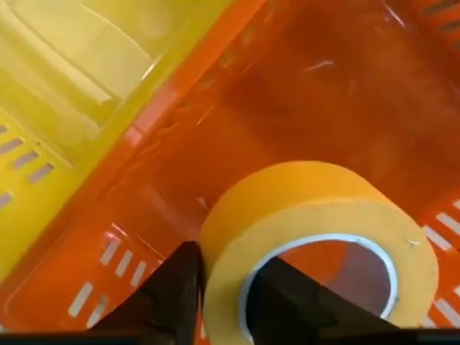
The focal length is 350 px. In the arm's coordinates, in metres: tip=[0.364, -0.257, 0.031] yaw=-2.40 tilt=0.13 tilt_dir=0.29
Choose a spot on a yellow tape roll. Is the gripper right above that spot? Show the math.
Yellow tape roll: pixel (320, 260)
Going straight down, the gripper lands at: (224, 254)
Gap right in the picture ~ 0.038 m
Gap up in the picture ~ -0.017 m
Picture right, in the arm's axes = (cos(yaw), sin(yaw)) = (cos(-2.40), sin(-2.40)) = (-0.737, -0.675)
Picture up, in the arm's axes = (-sin(yaw), cos(yaw)) = (0.675, -0.737)
Move = gap right * picture right + gap up * picture up = 0.038 * (-0.737, -0.675) + (-0.017) * (0.675, -0.737) = (-0.039, -0.013) m
New position = tip + move = (0.364, -0.257) + (-0.039, -0.013) = (0.325, -0.270) m
Distance to move = sqrt((-0.039)**2 + (-0.013)**2) = 0.041 m
Lined up (within 0.02 m)? 0.041 >= 0.02, so no
